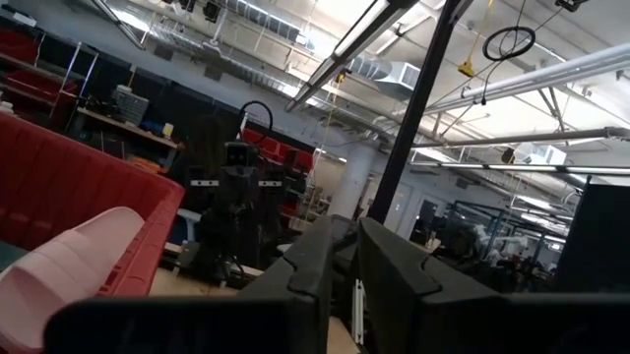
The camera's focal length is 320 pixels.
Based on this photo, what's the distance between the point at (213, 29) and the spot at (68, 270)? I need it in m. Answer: Approximately 4.56 m.
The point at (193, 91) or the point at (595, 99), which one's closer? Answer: The point at (595, 99), by the look of it.
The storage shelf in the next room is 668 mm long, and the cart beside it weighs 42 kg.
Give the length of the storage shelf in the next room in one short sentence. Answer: The storage shelf in the next room is 668 mm long.
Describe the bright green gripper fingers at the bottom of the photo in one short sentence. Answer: The gripper fingers at the bottom are black, not bright green.
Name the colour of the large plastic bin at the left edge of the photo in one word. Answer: Red
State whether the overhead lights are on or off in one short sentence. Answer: The overhead lights are on.
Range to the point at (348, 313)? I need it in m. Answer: 0.79 m, roughly.
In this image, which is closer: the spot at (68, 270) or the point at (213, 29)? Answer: The spot at (68, 270) is nearer the lens.
